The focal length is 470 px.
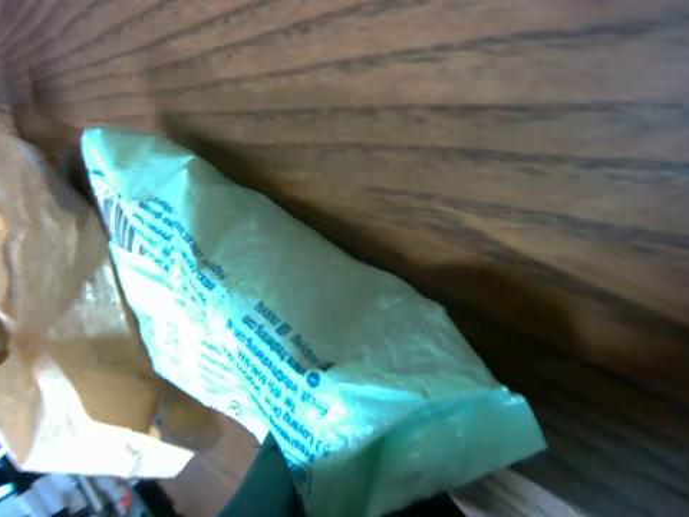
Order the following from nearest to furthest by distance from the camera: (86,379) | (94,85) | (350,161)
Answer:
(350,161)
(94,85)
(86,379)

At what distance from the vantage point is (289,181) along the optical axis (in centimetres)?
9.8

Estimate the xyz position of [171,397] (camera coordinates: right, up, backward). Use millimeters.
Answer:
(-84, -68, -230)

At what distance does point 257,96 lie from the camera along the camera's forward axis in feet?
0.311

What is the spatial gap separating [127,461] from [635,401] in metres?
0.214

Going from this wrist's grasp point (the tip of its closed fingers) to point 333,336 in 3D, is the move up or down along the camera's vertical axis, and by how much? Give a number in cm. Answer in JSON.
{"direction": "up", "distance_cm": 2.3}

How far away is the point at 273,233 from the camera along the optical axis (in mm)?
87

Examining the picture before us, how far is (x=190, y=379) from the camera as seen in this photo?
4.43 inches

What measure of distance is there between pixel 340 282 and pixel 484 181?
0.028 metres

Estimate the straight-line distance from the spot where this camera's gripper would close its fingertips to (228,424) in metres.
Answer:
0.122

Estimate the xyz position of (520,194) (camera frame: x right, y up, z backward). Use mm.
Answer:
(23, 9, -61)

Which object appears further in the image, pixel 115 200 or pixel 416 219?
pixel 115 200

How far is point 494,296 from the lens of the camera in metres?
0.071

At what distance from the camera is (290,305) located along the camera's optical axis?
0.243ft

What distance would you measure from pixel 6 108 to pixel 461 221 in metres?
0.310

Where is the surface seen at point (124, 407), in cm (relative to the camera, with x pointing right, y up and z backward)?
(-9.8, -6.6, -21.0)

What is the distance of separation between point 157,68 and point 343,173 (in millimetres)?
70

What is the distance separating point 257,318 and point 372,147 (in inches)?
1.32

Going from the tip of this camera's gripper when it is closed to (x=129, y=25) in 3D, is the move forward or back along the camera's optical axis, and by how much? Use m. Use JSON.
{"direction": "forward", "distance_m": 0.028}

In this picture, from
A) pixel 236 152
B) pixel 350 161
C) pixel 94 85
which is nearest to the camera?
pixel 350 161

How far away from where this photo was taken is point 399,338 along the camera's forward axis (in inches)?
2.74

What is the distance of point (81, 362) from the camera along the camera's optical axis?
21.9cm

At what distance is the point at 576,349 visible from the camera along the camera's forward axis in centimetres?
6.4

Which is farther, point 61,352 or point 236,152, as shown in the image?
point 61,352

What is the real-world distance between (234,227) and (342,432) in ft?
0.145

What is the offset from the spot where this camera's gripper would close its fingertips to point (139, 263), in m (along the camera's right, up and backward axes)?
(-0.047, 0.033, -0.007)

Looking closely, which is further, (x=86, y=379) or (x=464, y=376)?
(x=86, y=379)
